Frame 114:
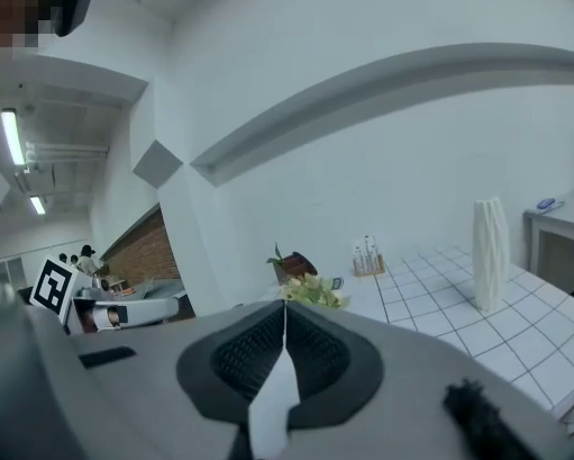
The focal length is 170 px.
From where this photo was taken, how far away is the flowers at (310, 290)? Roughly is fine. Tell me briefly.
The depth at the flowers at (310, 290) is 42 centimetres.
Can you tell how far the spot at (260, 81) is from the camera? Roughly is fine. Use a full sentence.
From the viewpoint of this photo, the spot at (260, 81) is 57 centimetres away.
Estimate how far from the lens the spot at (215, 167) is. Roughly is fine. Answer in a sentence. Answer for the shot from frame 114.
The camera's distance to the spot at (215, 167) comes out to 95 centimetres.
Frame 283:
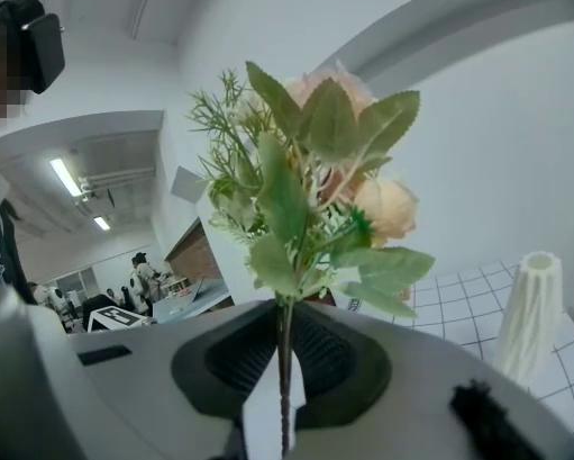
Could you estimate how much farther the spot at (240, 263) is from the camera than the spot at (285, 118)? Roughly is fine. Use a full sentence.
Seen from the camera, the spot at (240, 263) lies further off than the spot at (285, 118) by about 88 centimetres.
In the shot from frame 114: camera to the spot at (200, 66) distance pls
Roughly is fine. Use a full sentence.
The z-distance from the camera to the spot at (200, 66) is 68 centimetres.
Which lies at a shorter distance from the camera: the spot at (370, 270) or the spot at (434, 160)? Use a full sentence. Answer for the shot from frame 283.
Out of the spot at (370, 270) and the spot at (434, 160), closest to the camera is the spot at (370, 270).
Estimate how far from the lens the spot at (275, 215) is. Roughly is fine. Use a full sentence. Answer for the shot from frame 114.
From the lens, the spot at (275, 215) is about 85 centimetres away.
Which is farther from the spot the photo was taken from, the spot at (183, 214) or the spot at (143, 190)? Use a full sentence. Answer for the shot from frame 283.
Of the spot at (183, 214) and the spot at (143, 190), the one with the larger depth is the spot at (143, 190).
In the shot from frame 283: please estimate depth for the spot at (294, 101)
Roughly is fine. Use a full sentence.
In camera coordinates, the spot at (294, 101) has a depth of 8 centimetres.
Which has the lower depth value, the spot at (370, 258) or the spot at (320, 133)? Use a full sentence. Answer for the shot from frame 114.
Of the two, the spot at (370, 258) and the spot at (320, 133), the one nearest the camera is the spot at (370, 258).
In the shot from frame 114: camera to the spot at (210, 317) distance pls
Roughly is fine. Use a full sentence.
The spot at (210, 317) has a depth from the camera of 8 centimetres.
